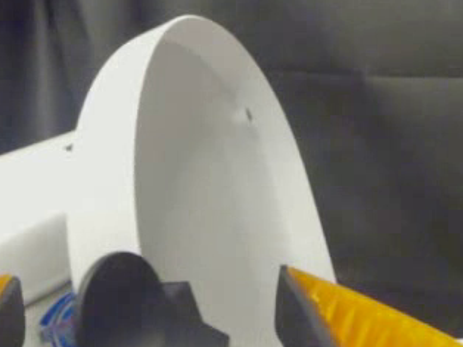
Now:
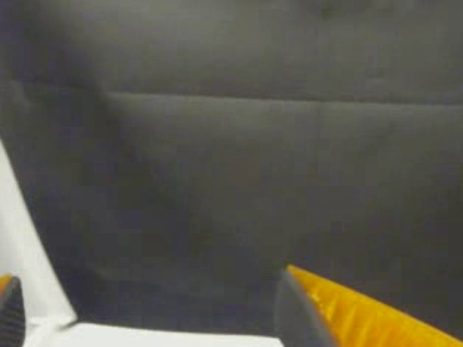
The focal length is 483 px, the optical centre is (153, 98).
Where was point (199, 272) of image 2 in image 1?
[453, 269]
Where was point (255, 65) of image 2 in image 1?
out of view
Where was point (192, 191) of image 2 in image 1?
[459, 182]
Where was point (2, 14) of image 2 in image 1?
out of view
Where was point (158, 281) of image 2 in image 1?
[408, 281]
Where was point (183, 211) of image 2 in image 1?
[447, 205]
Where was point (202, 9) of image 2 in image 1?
out of view
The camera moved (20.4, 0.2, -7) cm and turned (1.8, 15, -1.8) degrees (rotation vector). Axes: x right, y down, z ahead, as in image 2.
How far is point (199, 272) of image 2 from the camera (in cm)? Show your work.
Same point in image 1: (453, 269)
Lens distortion: too large to triangulate
Depth ≈ 74.8 cm
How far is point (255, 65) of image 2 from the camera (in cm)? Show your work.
Same point in image 1: out of view, so can't triangulate
Depth ≈ 69.3 cm
